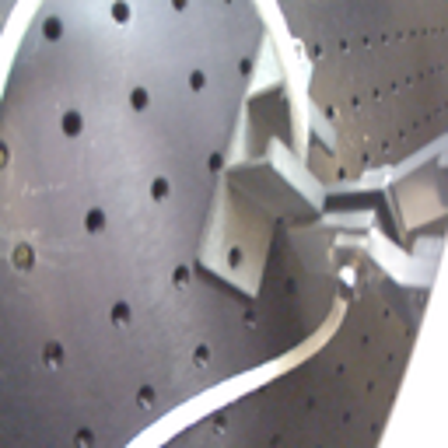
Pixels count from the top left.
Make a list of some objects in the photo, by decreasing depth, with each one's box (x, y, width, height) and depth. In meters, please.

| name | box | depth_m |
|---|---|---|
| grey metal bracket | [200, 35, 136, 263] | 0.124 |
| white tube | [126, 298, 224, 150] | 0.118 |
| grey metal bracket | [287, 210, 157, 119] | 0.109 |
| white tube | [252, 0, 56, 164] | 0.103 |
| grey metal bracket | [392, 133, 56, 101] | 0.101 |

